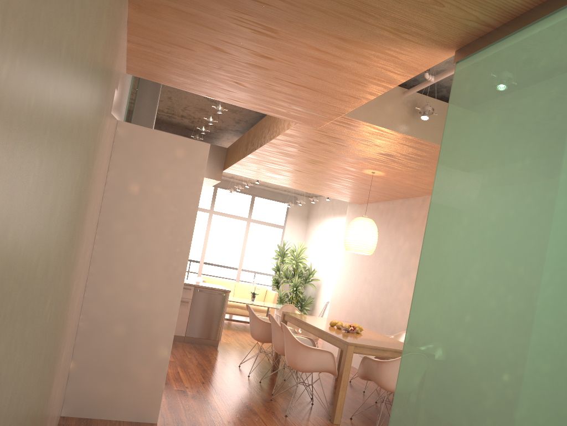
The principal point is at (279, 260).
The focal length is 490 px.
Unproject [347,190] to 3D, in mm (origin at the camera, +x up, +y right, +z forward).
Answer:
(1113, 1076, 7782)

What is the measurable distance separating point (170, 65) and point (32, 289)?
251 cm

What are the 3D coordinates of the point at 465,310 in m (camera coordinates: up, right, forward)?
(-0.21, 0.76, 2.01)

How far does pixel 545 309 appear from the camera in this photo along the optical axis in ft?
5.40

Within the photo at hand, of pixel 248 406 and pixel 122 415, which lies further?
pixel 248 406

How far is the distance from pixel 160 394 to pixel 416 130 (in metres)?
3.19

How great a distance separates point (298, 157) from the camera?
6.11 m

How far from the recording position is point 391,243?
25.2 ft

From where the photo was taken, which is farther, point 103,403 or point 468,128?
point 103,403

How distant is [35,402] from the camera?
1791 mm

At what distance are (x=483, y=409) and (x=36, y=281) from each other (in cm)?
158

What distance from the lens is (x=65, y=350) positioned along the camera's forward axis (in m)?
2.82

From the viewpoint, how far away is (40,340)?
1.60 metres

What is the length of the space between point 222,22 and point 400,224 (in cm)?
547

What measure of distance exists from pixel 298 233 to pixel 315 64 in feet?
34.5

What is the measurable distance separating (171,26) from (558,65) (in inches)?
77.4

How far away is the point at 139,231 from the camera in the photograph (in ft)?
12.4

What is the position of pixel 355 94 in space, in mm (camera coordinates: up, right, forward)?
(1090, 499, 3214)

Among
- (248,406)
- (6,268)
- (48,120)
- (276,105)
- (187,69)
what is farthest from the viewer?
(248,406)

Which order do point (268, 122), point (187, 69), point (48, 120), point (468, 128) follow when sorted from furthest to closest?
point (268, 122) > point (187, 69) > point (468, 128) > point (48, 120)

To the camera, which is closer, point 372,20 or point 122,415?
point 372,20

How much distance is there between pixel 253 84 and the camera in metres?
3.37

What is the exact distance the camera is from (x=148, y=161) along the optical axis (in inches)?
149
